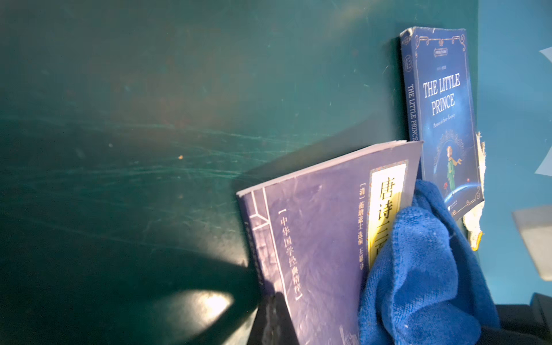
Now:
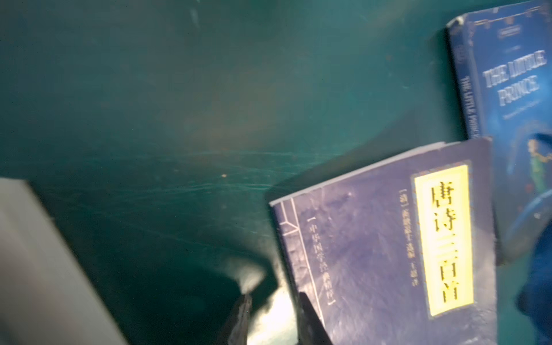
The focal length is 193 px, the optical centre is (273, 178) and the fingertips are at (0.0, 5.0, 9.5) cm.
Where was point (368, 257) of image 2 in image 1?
[330, 247]
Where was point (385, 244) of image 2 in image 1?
[344, 233]
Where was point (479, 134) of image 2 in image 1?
[417, 137]
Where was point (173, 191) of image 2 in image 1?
[105, 174]
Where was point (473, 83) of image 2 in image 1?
[416, 92]
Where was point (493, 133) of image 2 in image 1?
[426, 138]
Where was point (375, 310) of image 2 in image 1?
[335, 298]
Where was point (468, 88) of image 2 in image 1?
[412, 95]
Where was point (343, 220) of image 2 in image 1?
[312, 211]
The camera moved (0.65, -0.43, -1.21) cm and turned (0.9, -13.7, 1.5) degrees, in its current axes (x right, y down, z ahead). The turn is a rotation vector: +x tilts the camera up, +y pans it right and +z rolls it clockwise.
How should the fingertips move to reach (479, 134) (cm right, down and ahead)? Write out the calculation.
Match in image 1: (417, 137)
Lens distortion: small
With the camera's turn undone = (417, 137) rotated by (-0.9, 13.7, -1.5) degrees = (504, 125)
Parallax in x = 504 − 479 = 25 px
Pixels from centre = 504 − 273 = 231 px
Depth = (focal length × move right − pixels from centre × move ahead) / parallax = (193 × 0.65 − 231 × (-1.21)) / 25 = (125.45 − (-279.51)) / 25 = 404.96 / 25 = 16.2 cm
Right of the camera = (x − centre x) × depth / focal length = (479 − 273) × 16.2 / 193 = 17.3 cm
Down from the camera = (y − centre y) × depth / focal length = (134 − 178) × 16.2 / 193 = -3.7 cm
From the fingertips = (right, down, depth) − fingertips = (17.3, -3.7, 16.2) − (0.0, 5.0, 9.5) = (17.3, -8.7, 6.7) cm
Between the fingers? no
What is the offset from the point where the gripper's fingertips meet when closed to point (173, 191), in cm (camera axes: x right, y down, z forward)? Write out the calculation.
Match in image 1: (105, 174)
Lens distortion: small
With the camera's turn undone = (105, 174) rotated by (-0.9, 13.7, -1.5) degrees = (173, 181)
Parallax in y = 181 − 191 = -10 px
Pixels from centre = 181 − 178 = 3 px
Depth = (focal length × move down − pixels from centre × move ahead) / parallax = (193 × (-0.43) − 3 × (-1.21)) / (-10) = (-82.99 − (-3.63)) / (-10) = -79.36 / (-10) = 7.9 cm
Right of the camera = (x − centre x) × depth / focal length = (173 − 273) × 7.9 / 193 = -4.1 cm
Down from the camera = (y − centre y) × depth / focal length = (191 − 178) × 7.9 / 193 = 0.5 cm
From the fingertips = (right, down, depth) − fingertips = (-4.1, 0.5, 7.9) − (0.0, 5.0, 9.5) = (-4.1, -4.5, -1.6) cm
Between the fingers? no
